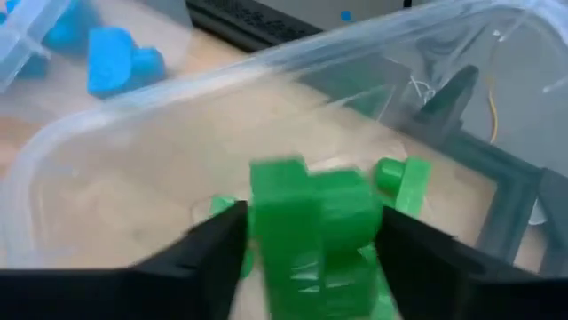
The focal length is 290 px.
- The green block at <310, 213> is how far from the camera, in meters? A rough figure will do.
- 0.08 metres
- What's the depth to pixel <303, 149>, in meters? A rough figure will do.
- 0.27 metres
- How far away does pixel <148, 253> sit from the point where this was shot, in meters? A rough figure will do.
- 0.25 metres
